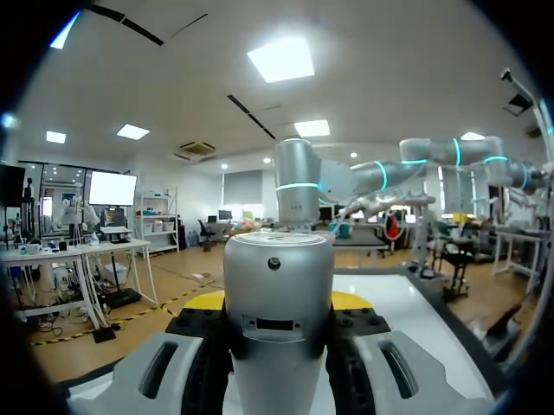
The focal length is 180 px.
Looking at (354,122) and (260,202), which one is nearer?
(354,122)

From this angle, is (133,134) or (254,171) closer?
(133,134)

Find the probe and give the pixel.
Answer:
(278, 284)

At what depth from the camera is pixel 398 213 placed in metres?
4.201

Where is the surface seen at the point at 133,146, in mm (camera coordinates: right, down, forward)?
(-3457, -1579, 3044)

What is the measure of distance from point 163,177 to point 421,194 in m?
5.648

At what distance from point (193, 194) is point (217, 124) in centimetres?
317.7

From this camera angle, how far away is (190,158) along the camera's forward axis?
4.497m

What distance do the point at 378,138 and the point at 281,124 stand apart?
215.6 cm

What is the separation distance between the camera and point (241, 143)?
394.0 centimetres

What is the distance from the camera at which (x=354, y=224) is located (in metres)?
4.893

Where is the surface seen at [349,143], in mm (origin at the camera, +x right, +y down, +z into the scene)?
(1524, -1567, 3704)

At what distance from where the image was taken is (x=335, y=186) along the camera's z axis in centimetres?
45.1

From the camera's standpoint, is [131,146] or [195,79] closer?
[195,79]

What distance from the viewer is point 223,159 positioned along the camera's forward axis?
465.2 cm

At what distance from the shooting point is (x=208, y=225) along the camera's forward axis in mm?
5748

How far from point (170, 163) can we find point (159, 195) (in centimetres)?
112.1

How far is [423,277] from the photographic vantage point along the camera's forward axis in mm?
1509
